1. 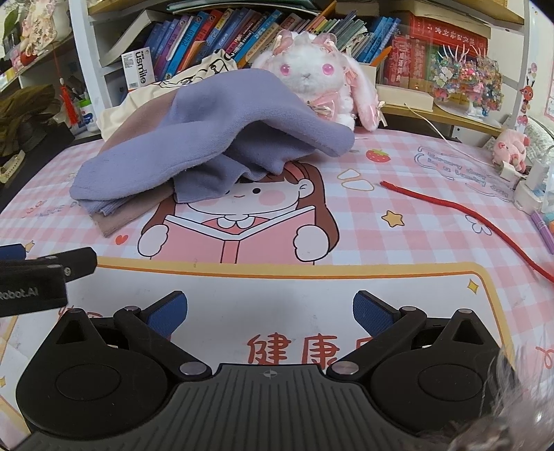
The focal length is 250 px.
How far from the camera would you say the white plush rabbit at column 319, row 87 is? ~12.8 inches
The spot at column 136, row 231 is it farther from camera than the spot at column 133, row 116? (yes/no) no
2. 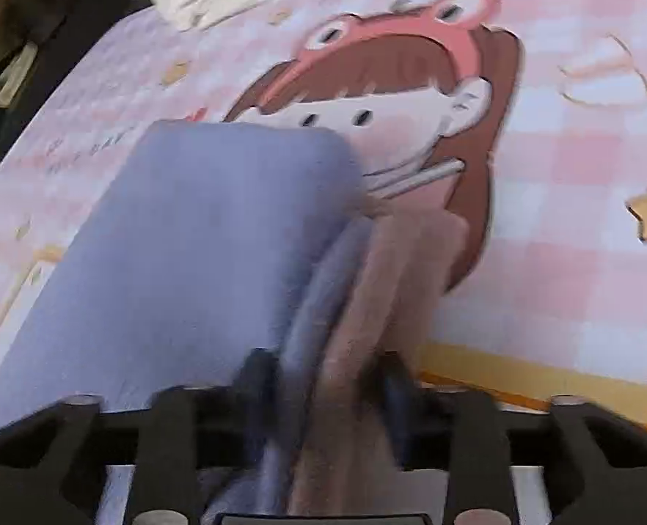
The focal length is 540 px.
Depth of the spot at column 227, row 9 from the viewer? ~17.8 inches
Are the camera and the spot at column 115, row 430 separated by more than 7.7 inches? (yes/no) no
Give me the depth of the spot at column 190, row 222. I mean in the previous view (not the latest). ~10.4 inches
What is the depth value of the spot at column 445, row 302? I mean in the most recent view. ~7.3 inches
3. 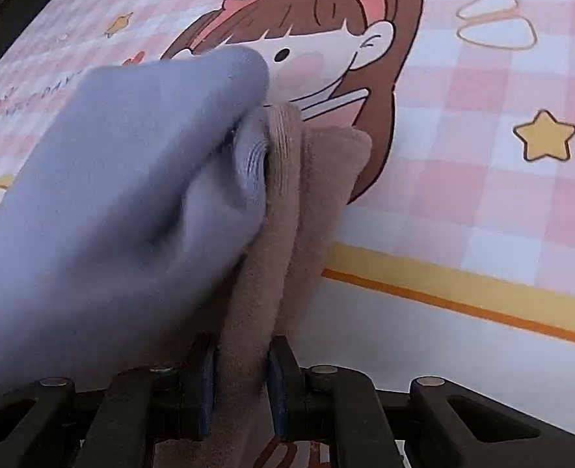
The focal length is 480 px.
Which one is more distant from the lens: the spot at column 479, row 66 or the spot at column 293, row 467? the spot at column 479, row 66
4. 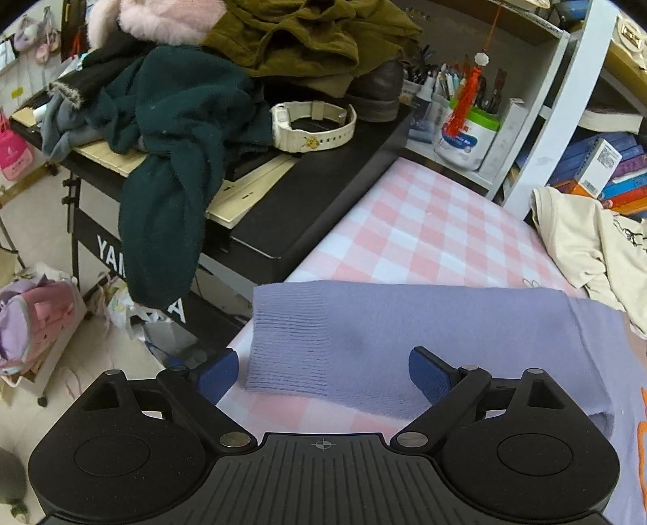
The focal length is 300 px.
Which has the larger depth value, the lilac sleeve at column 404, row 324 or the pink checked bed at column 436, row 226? the pink checked bed
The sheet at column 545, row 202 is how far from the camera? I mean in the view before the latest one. ~6.0 inches
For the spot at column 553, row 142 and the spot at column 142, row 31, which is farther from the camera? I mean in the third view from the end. the spot at column 142, row 31
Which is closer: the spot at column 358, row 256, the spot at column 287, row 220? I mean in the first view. the spot at column 358, row 256
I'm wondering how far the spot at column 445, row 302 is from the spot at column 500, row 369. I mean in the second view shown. ~1.3 inches
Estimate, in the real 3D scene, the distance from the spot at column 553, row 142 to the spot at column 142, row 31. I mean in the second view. ~21.5 inches
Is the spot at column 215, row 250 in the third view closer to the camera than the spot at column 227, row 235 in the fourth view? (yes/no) yes
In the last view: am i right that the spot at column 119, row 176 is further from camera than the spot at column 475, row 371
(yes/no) yes
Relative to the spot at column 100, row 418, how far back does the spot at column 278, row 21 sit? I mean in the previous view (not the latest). ~8.4 inches
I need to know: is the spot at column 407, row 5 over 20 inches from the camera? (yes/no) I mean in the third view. no
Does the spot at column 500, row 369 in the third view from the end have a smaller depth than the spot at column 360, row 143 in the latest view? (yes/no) yes
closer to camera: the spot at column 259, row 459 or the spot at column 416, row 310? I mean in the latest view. the spot at column 259, row 459
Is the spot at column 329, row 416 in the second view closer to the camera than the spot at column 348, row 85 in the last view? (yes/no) yes
